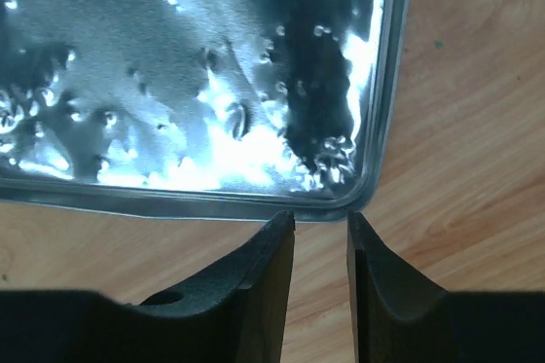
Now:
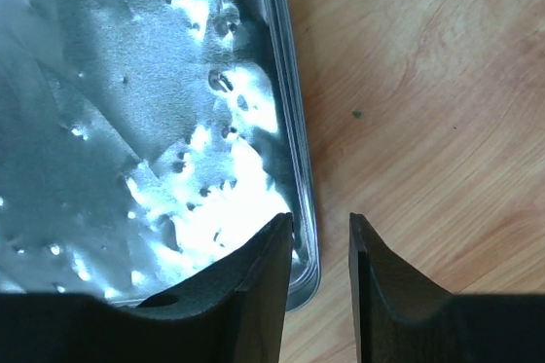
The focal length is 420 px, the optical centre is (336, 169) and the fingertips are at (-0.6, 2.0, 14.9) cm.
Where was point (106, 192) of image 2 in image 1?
[183, 67]
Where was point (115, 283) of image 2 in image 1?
[162, 168]
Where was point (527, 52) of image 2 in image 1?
out of view
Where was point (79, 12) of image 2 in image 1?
out of view
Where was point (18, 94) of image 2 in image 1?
out of view
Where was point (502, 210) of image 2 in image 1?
[537, 169]
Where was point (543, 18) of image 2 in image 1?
out of view
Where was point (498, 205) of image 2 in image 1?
[535, 163]
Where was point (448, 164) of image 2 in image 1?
[503, 112]
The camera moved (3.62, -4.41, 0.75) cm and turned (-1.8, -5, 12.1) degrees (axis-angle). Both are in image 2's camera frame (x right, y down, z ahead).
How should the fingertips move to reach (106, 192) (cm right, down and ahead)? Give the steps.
Same point in image 1: (183, 67)
Lens distortion: small
Corrected for the turn = (183, 67) rotated by (1.8, 5, -12.1) degrees = (203, 86)
Disparity in y = 86 - 192 = -106 px
Pixels from centre = 86 - 169 = -83 px
Depth = (focal length · move down - pixels from centre · move ahead) / disparity = (420 · (-4.41) - (-83) · 0.75) / (-106) = (-1852.2 - (-62.25)) / (-106) = -1789.95 / (-106) = 16.9 cm
Right of the camera = (x - centre x) · depth / focal length = (106 - 336) · 16.9 / 420 = -9.3 cm
Down from the camera = (y - centre y) · depth / focal length = (192 - 169) · 16.9 / 420 = 0.9 cm
From the fingertips = (right, down, depth) - fingertips = (-9.3, 0.9, 16.9) - (-0.6, 2.0, 14.9) = (-8.7, -1.1, 2.0) cm
Would closing now pinch that exact spot? no
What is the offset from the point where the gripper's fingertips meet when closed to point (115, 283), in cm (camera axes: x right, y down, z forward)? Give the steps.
Same point in image 1: (162, 168)
Lens distortion: small
Corrected for the turn = (162, 168) rotated by (1.8, 5, -12.1) degrees = (206, 187)
Disparity in y = 187 - 283 = -96 px
Pixels from centre = 187 - 169 = 18 px
Depth = (focal length · move down - pixels from centre · move ahead) / disparity = (420 · (-4.41) - 18 · 0.75) / (-96) = (-1852.2 - 13.5) / (-96) = -1865.7 / (-96) = 19.4 cm
Right of the camera = (x - centre x) · depth / focal length = (115 - 336) · 19.4 / 420 = -10.2 cm
Down from the camera = (y - centre y) · depth / focal length = (283 - 169) · 19.4 / 420 = 5.3 cm
From the fingertips = (right, down, depth) - fingertips = (-10.2, 5.3, 19.4) - (-0.6, 2.0, 14.9) = (-9.6, 3.3, 4.5) cm
Would closing now pinch that exact spot? no
